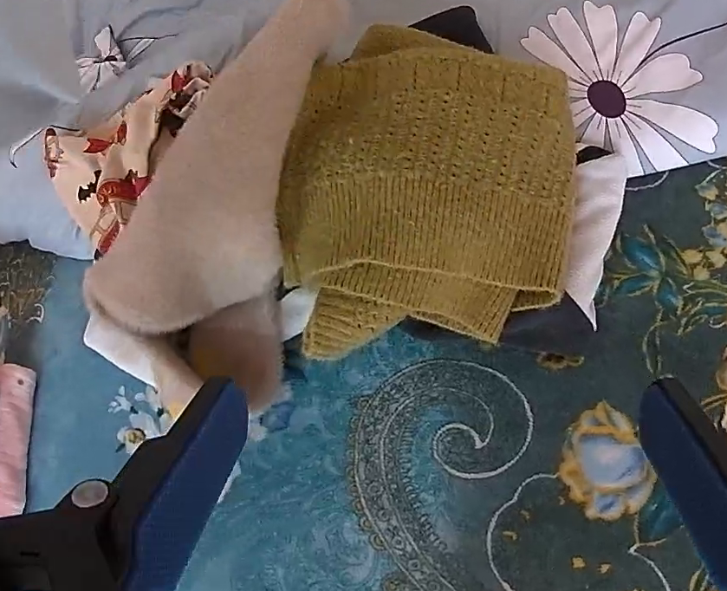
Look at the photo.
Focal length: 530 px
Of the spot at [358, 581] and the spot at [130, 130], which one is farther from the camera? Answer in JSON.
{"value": "spot at [130, 130]"}

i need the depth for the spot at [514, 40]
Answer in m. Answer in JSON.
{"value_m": 0.465}

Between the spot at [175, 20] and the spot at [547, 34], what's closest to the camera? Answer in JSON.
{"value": "spot at [547, 34]"}

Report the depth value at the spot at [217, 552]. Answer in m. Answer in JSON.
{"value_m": 0.423}

